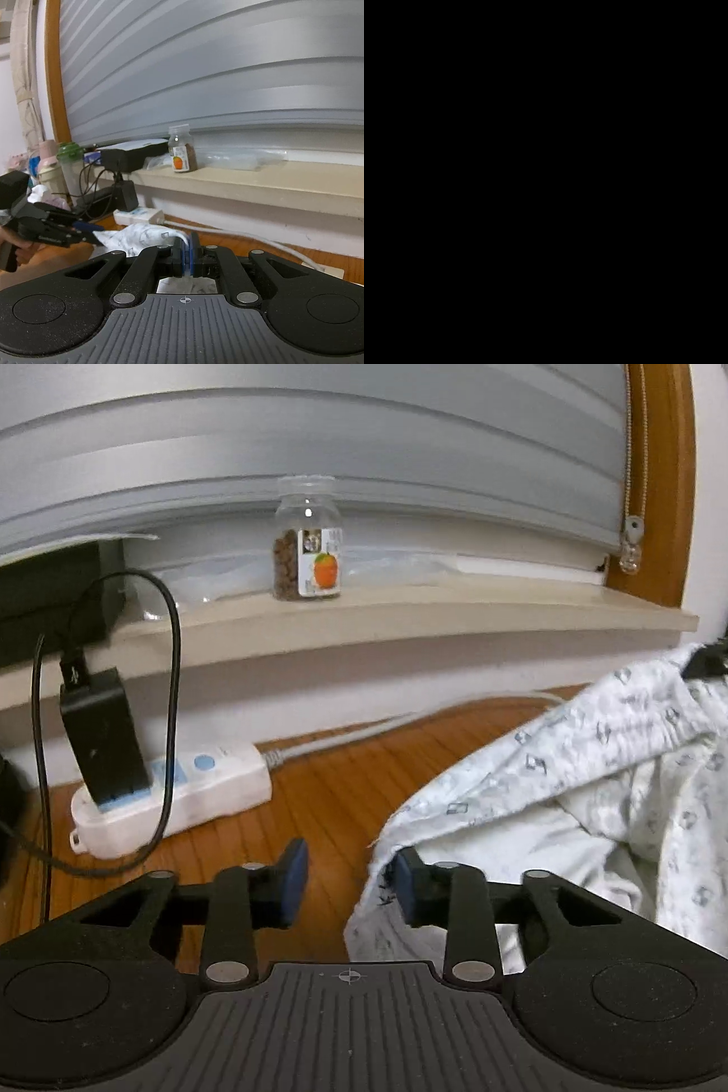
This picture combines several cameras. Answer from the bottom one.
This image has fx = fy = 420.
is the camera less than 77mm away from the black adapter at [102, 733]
no
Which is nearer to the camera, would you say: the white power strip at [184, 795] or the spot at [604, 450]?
the white power strip at [184, 795]
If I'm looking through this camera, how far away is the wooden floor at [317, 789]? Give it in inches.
10.8in
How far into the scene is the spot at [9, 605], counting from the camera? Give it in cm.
15.7cm
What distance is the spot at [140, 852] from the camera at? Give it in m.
0.206m
